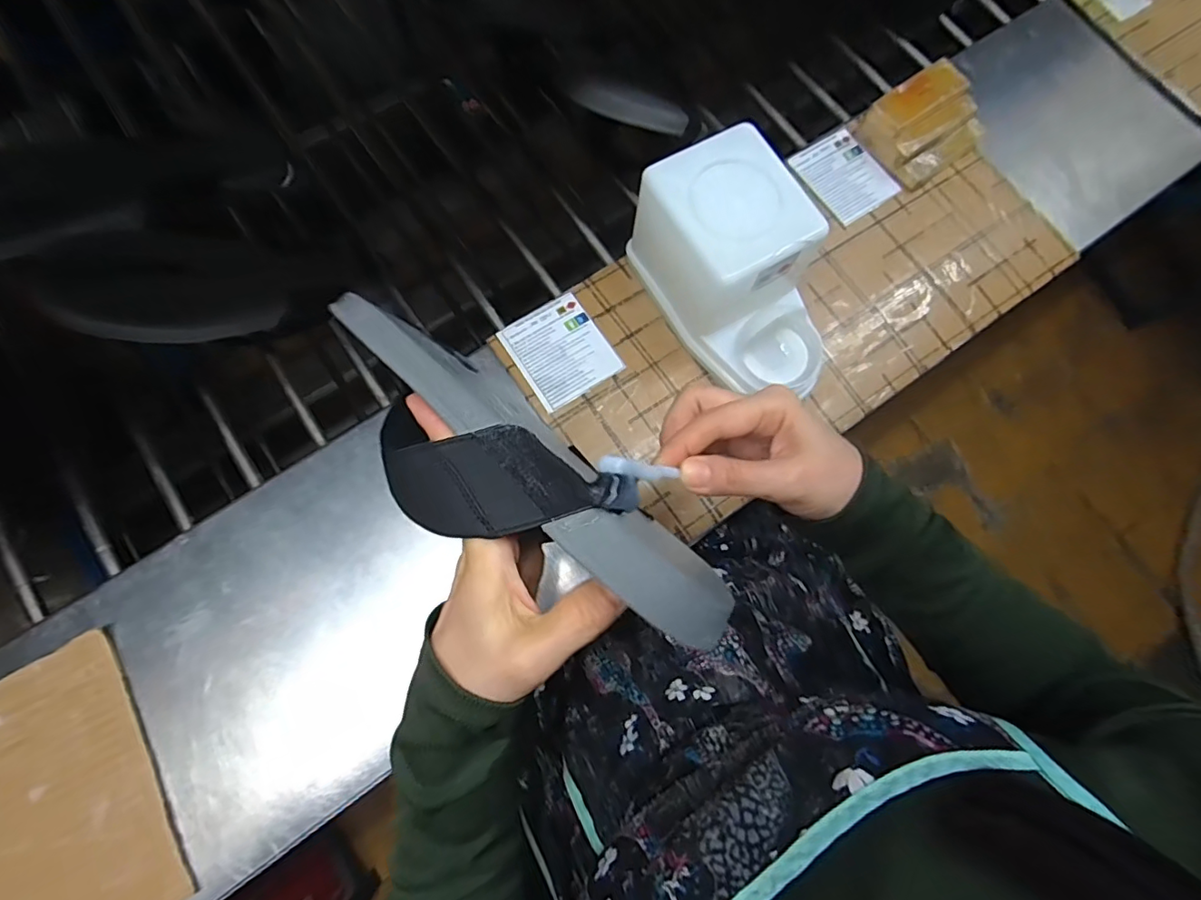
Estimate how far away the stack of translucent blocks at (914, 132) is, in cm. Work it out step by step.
Endpoints: (869, 153), (969, 81)
Physical size: about 11.4 cm
Size in the image = sqrt((969 - 869)^2 + (153 - 81)^2) = 123 px
Focal length: about 540 px
Depth = focal length * physical size / size in the image = 540 * 11.4 / 123 = 50.0 cm
